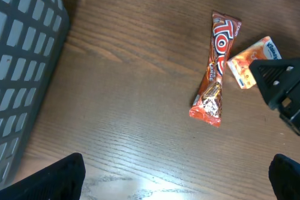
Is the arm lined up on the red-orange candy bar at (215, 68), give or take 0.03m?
no
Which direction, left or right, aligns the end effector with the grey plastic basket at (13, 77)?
left
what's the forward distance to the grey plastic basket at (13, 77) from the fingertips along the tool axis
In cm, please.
approximately 13cm
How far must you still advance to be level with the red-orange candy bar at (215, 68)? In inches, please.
approximately 9in
